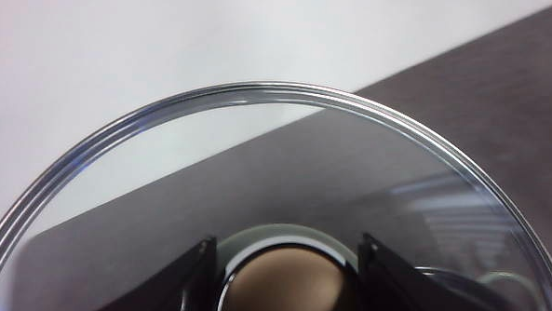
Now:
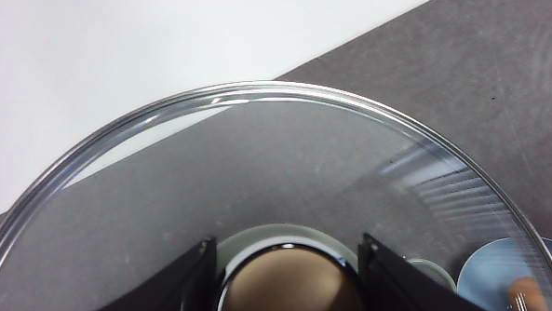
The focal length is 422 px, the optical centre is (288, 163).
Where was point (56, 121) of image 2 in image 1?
hidden
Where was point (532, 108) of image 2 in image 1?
out of view
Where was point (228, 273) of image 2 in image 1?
moved
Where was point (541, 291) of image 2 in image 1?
moved
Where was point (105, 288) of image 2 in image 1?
hidden
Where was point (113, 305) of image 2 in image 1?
on the gripper
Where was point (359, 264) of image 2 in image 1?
on the gripper
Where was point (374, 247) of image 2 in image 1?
on the gripper
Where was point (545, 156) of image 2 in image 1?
out of view
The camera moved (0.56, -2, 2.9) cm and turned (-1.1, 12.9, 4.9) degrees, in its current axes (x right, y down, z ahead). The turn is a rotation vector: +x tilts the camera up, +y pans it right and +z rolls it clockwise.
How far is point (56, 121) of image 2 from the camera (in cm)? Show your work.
In image 1: hidden, so can't triangulate
Depth by eye: about 65.2 cm
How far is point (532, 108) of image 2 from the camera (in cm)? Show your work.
In image 1: out of view, so can't triangulate
Depth by eye: about 72.6 cm
